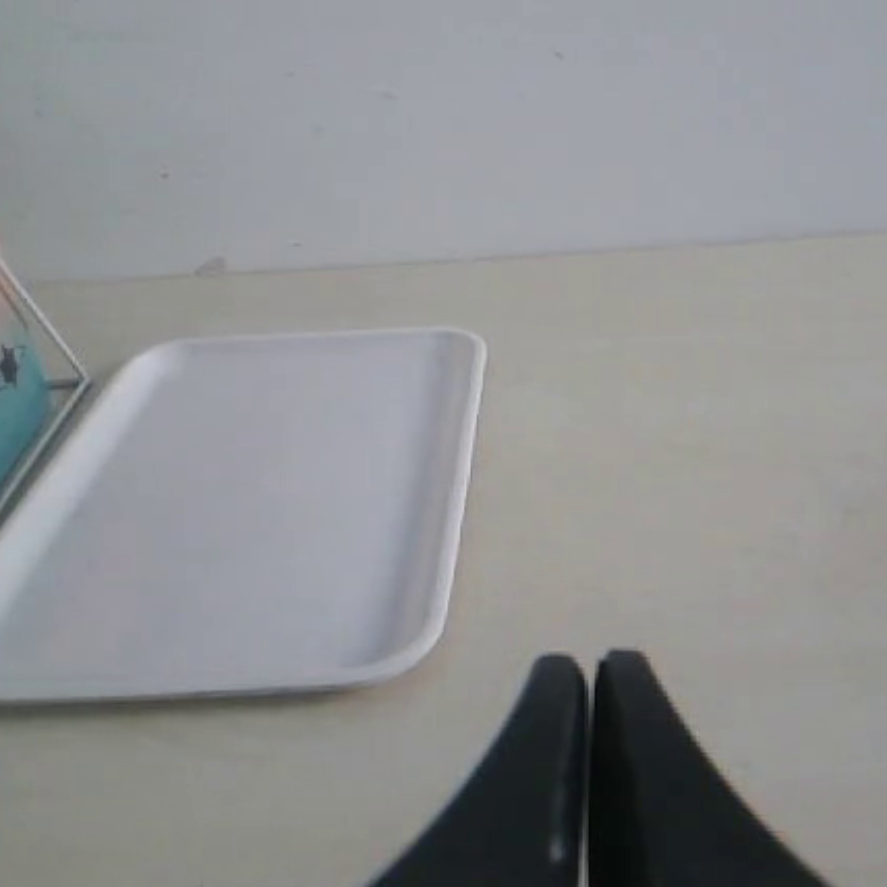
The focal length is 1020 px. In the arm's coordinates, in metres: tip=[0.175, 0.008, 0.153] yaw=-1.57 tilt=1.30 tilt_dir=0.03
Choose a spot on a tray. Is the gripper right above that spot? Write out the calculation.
Tray: pixel (249, 508)
Where the gripper would land: below the picture
Gap right in the picture ~ -0.164 m
Gap up in the picture ~ 0.272 m
Picture right, in the arm's axes = (cos(yaw), sin(yaw)) = (cos(-1.57), sin(-1.57)) = (0.001, -1.000)
Picture up, in the arm's axes = (-sin(yaw), cos(yaw)) = (1.000, 0.001)
Move = gap right * picture right + gap up * picture up = -0.164 * (0.001, -1.000) + 0.272 * (1.000, 0.001) = (0.272, 0.164) m
Goal = tip + move = (0.175, 0.008) + (0.272, 0.164) = (0.447, 0.172) m
Length of the move = sqrt(0.272**2 + 0.164**2) = 0.318 m
Lined up (within 0.02 m)? 0.318 >= 0.02, so no
